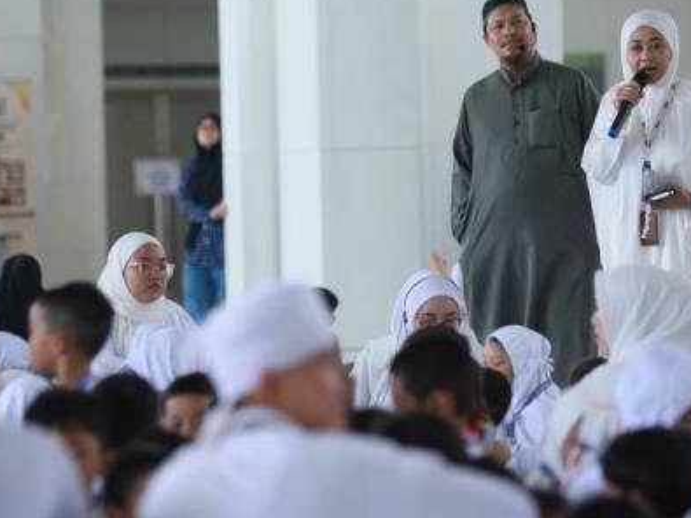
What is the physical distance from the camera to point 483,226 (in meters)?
14.7

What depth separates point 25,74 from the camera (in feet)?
107

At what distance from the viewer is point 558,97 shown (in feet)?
47.3

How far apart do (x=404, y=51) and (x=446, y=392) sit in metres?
8.49

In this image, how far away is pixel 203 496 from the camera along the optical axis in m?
5.58

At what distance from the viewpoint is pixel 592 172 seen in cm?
1375

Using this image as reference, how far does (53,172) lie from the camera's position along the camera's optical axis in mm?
34162

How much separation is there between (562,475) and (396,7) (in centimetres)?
861

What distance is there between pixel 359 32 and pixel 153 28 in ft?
64.9

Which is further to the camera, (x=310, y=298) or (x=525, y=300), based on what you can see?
(x=525, y=300)

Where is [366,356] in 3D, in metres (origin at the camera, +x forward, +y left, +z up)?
(13.53, -0.08, -0.36)

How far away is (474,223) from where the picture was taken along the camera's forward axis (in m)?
14.8

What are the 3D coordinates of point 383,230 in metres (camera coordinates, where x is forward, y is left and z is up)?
(16.87, -0.18, 0.13)

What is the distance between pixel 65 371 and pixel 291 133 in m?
8.11

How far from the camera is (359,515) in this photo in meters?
5.45

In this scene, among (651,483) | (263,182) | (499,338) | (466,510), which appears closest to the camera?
(466,510)

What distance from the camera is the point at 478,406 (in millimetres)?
9220

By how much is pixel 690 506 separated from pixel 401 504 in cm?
184

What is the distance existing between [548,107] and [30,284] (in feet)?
8.19

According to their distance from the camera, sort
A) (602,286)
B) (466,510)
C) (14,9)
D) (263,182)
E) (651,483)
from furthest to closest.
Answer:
(14,9) > (263,182) > (602,286) > (651,483) > (466,510)

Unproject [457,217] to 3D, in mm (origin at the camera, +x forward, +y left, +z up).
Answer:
(15006, -457, 168)

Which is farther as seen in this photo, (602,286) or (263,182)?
(263,182)

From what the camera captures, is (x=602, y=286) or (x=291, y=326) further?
(x=602, y=286)
